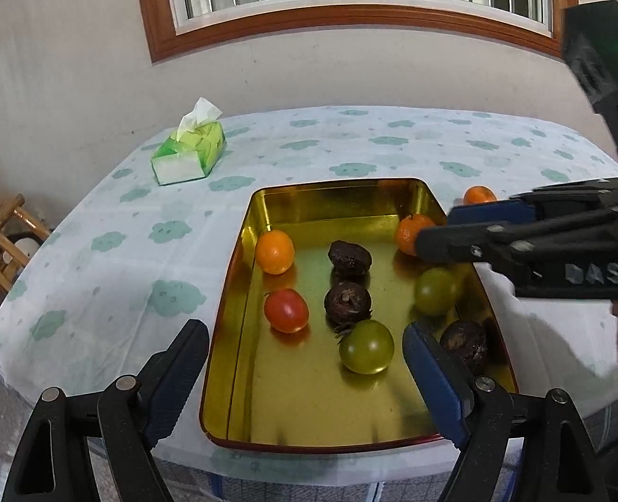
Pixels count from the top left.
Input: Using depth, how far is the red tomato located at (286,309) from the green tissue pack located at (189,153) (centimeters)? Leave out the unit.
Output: 32
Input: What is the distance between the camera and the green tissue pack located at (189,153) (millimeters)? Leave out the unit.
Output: 402
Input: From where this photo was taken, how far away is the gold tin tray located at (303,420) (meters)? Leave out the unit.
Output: 0.17
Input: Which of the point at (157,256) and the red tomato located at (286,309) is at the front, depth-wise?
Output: red tomato located at (286,309)
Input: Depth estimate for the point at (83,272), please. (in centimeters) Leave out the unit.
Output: 29
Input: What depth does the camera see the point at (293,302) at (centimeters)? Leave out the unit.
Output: 21
